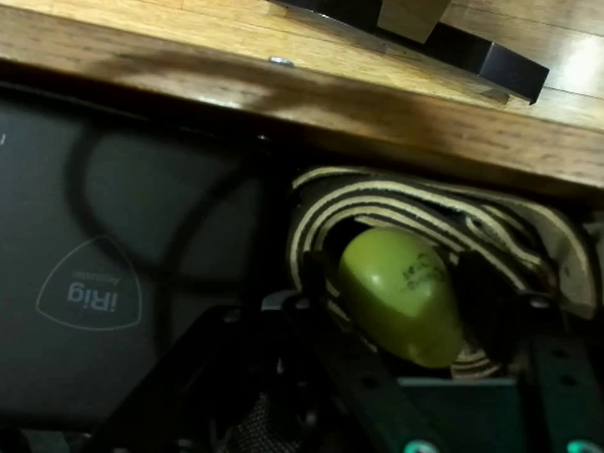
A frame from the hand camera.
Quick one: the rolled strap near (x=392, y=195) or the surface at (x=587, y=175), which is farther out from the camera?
The rolled strap near (x=392, y=195).
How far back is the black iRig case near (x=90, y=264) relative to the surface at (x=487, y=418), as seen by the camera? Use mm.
70 millimetres.
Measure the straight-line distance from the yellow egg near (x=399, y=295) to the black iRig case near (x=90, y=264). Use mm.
104 millimetres.
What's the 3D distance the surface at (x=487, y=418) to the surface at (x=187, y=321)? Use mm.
108 millimetres.
